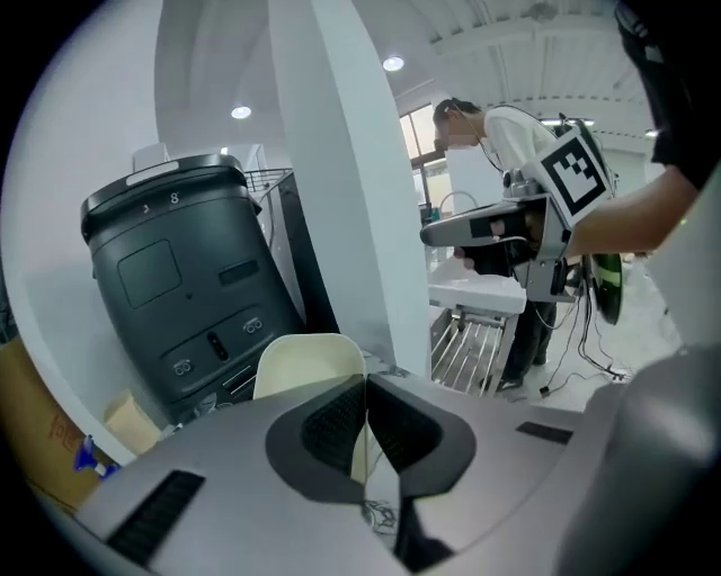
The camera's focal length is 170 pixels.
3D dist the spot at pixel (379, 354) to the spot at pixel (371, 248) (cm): 30.1
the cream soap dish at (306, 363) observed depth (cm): 12.7
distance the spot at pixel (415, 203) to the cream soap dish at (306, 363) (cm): 44.0
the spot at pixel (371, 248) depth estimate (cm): 32.3
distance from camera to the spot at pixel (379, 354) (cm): 46.1
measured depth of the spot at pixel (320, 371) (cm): 12.7
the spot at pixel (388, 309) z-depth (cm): 36.6
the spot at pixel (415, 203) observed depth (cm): 40.7
